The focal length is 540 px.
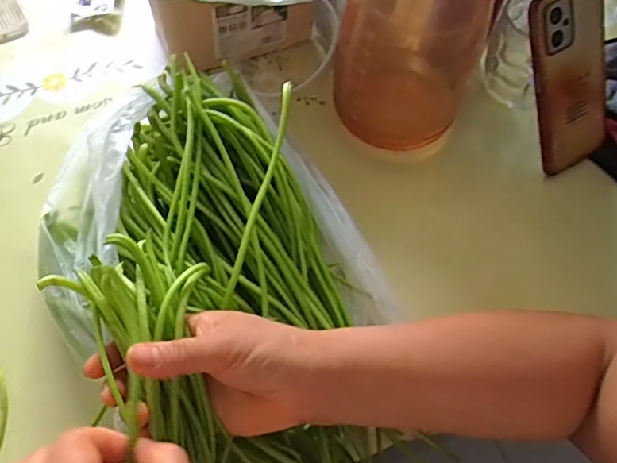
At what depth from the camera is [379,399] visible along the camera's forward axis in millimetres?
338

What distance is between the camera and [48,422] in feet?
1.282

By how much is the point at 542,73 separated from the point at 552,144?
74 millimetres

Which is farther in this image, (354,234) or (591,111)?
(591,111)

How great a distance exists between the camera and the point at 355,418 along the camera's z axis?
1.123 ft

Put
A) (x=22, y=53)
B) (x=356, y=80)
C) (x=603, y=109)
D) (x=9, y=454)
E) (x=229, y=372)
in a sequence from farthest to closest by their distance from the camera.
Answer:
(x=22, y=53) > (x=603, y=109) > (x=356, y=80) > (x=9, y=454) > (x=229, y=372)

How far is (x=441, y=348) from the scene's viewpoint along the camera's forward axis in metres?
0.344

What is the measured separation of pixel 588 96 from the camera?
48.4cm

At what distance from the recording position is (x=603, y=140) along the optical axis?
0.517 m

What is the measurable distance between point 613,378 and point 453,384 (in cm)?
10.4

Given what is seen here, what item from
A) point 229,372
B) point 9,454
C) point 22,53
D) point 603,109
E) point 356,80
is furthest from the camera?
point 22,53

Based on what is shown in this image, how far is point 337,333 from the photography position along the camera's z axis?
13.60 inches

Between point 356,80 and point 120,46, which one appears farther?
point 120,46

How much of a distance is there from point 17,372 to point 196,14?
1.130ft

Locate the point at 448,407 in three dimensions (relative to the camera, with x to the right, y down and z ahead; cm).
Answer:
(8.9, 11.2, 34.5)

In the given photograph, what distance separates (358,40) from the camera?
433 mm

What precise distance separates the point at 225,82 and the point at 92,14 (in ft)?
0.765

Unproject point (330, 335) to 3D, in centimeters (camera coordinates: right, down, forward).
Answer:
(1.4, 6.6, 34.3)

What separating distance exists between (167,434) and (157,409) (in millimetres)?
17

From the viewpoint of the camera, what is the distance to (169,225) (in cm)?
40.0

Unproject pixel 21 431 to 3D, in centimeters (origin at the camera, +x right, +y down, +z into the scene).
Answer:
(-20.7, 14.4, 38.6)

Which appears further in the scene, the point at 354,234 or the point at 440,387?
the point at 354,234

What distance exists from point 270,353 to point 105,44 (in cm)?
43.4
